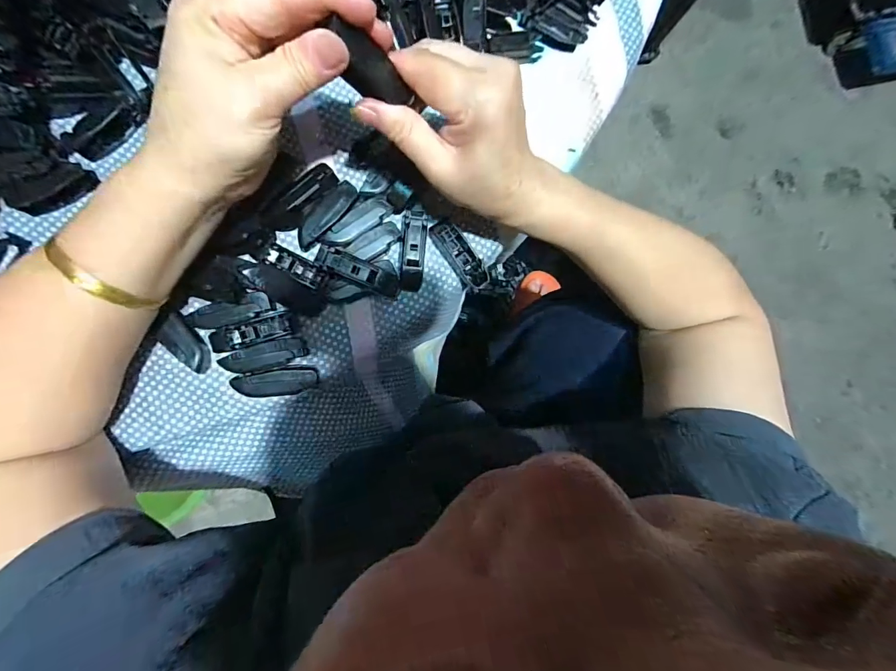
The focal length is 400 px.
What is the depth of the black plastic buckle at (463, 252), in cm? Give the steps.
Opposite edges: (436, 223), (483, 287)
True size ≈ 5.9 cm
Size in the image = √((483 − 436)² + (287 − 223)²) = 79 px
Depth = focal length × true size ÷ size in the image = 400 × 5.9 ÷ 79 = 29.9 cm
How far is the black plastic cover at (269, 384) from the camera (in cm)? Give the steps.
Opposite edges: (233, 389), (319, 375)
True size ≈ 6.0 cm
Size in the image = √((319 − 233)² + (389 − 375)²) = 87 px
Depth = focal length × true size ÷ size in the image = 400 × 6.0 ÷ 87 = 27.6 cm
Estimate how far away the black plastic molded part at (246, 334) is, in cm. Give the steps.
Opposite edges: (209, 342), (291, 319)
True size ≈ 5.8 cm
Size in the image = √((291 − 209)² + (342 − 319)²) = 85 px
Depth = focal length × true size ÷ size in the image = 400 × 5.8 ÷ 85 = 27.3 cm
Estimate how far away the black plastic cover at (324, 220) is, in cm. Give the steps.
Opposite edges: (354, 186), (298, 244)
True size ≈ 5.5 cm
Size in the image = √((354 − 298)² + (244 − 186)²) = 81 px
Depth = focal length × true size ÷ size in the image = 400 × 5.5 ÷ 81 = 27.2 cm
